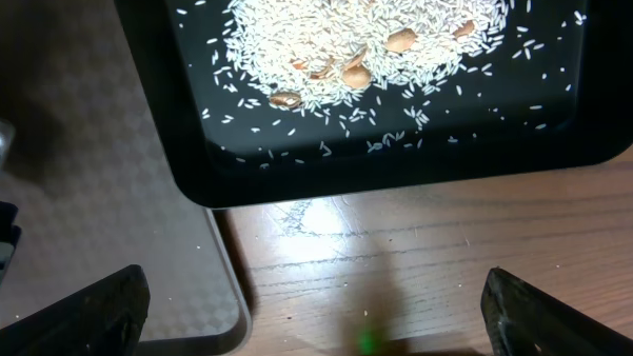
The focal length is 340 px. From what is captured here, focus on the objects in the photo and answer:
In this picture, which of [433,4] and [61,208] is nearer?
[433,4]

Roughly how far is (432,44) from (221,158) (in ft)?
0.530

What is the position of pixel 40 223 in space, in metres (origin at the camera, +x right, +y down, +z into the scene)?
(-0.237, 0.039, 0.287)

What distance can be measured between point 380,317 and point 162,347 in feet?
0.696

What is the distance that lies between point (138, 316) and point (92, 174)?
8.68 inches

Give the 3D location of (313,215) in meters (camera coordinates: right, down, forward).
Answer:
(-0.003, 0.029, 0.267)

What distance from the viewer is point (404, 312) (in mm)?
298

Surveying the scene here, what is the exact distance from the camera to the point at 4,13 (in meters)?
0.221

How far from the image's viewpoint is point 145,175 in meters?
0.261

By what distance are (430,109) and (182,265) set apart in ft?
0.771

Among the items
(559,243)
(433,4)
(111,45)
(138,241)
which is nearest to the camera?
(433,4)

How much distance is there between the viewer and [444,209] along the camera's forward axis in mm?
256

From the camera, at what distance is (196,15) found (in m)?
0.213

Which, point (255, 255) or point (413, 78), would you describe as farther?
point (255, 255)

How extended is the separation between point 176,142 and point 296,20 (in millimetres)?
108

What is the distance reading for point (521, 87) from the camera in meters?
0.215

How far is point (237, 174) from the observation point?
252mm

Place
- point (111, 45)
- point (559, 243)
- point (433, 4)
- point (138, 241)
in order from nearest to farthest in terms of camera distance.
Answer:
point (433, 4) < point (111, 45) < point (559, 243) < point (138, 241)

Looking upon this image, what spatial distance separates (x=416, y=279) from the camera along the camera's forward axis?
0.283 m

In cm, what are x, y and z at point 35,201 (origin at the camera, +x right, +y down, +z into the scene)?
(-23.5, 2.0, 27.8)

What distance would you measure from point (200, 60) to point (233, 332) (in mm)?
238

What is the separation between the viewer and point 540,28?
20.1 centimetres
